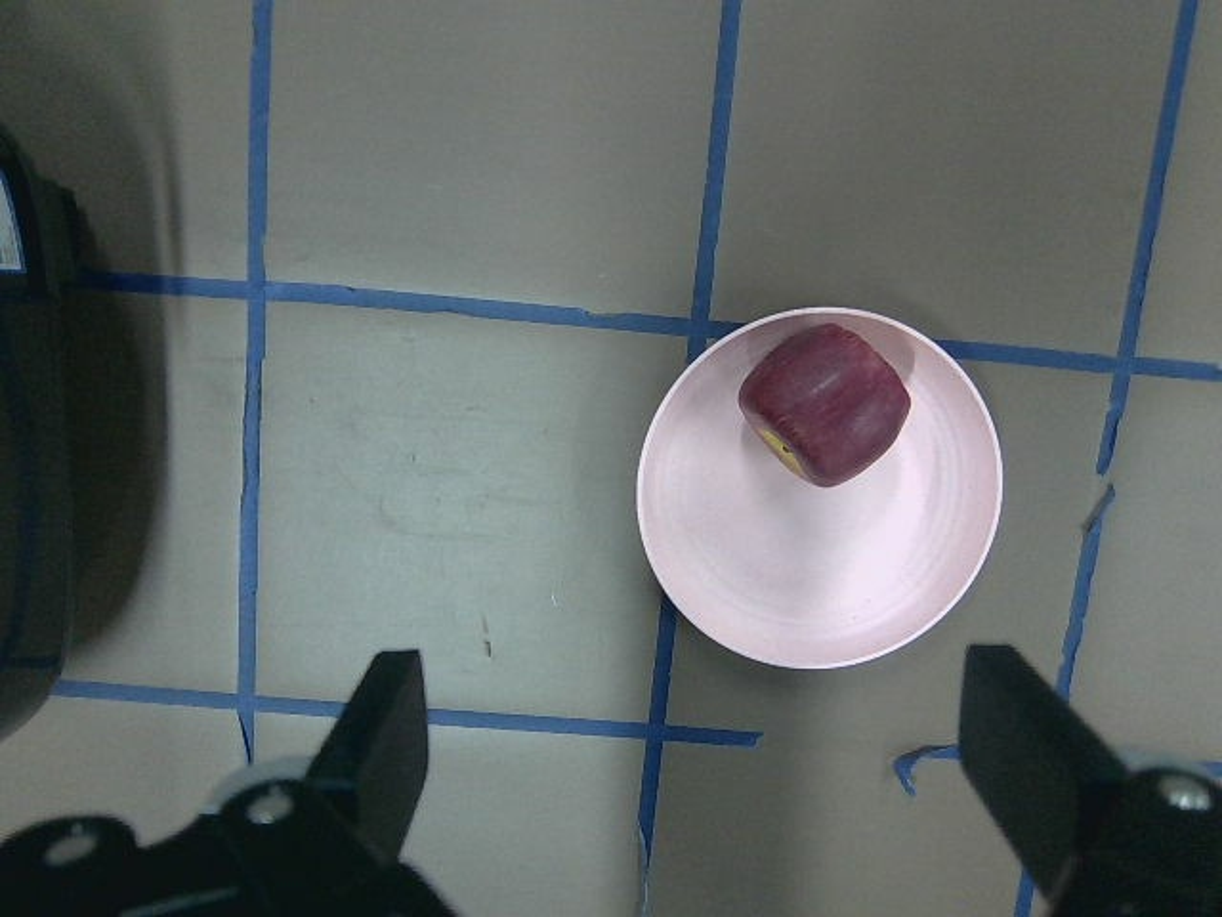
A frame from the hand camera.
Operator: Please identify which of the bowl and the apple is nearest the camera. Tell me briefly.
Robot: The apple, by the look of it.
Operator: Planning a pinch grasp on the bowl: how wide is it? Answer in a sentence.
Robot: It's about 19.7 centimetres across.
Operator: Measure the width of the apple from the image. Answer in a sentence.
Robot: It measures about 7.3 centimetres.
